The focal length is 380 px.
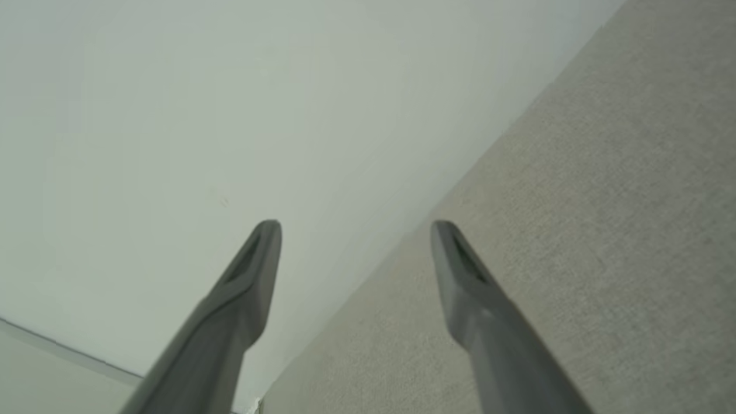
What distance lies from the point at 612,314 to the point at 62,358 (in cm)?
130.7

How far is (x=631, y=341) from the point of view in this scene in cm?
18.7

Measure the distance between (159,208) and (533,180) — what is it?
69.8 centimetres

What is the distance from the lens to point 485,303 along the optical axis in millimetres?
79

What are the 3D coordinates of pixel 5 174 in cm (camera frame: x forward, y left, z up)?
(71.4, 73.3, 6.7)

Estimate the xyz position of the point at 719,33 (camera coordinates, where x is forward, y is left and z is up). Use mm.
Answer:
(234, -219, 109)

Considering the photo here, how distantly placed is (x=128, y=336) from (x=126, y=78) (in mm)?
715

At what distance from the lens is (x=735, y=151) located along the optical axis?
0.622 feet

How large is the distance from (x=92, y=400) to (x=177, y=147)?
2.634ft

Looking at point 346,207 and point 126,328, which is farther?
point 126,328

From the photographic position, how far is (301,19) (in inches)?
21.37

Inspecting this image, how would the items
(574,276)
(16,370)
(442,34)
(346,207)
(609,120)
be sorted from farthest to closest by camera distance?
(16,370) → (346,207) → (442,34) → (609,120) → (574,276)

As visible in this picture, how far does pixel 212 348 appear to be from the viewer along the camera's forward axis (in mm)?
70

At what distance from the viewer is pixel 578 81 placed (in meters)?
0.342

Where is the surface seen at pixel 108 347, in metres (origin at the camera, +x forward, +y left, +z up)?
(1.007, 0.724, -0.392)

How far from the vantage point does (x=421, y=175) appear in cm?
67.0

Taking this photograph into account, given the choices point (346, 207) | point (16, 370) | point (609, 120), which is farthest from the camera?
point (16, 370)

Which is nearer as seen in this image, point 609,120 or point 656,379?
point 656,379

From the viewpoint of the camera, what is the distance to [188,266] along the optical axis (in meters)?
0.821

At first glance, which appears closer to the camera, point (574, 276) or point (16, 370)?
point (574, 276)

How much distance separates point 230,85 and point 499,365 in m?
0.625

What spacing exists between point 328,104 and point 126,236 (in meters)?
0.535

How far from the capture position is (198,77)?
0.595 m
